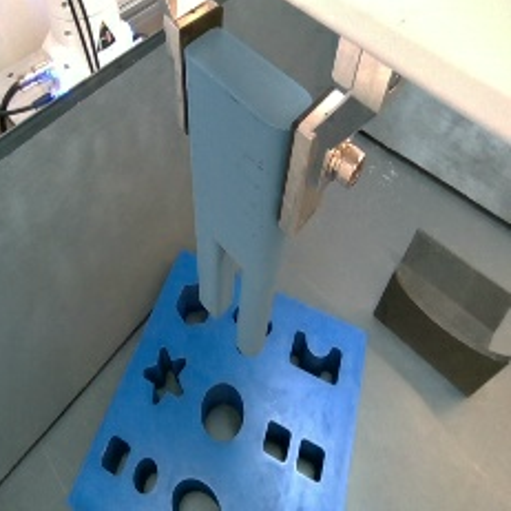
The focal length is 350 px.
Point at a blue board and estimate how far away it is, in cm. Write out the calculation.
Position in the image: (295, 401)
Opposite edges: (124, 378), (346, 476)
Size in pixels = sqrt((346 - 124)**2 + (476 - 378)**2) = 243 px
Actual size ~ 22.7 cm
Distance from the camera = focal length * actual size / size in pixels = 350 * 22.7 / 243 = 32.7 cm
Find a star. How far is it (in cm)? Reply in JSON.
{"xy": [164, 377], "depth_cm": 39.8}
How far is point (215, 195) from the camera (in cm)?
17.5
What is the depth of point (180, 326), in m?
0.39
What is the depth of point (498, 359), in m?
0.34
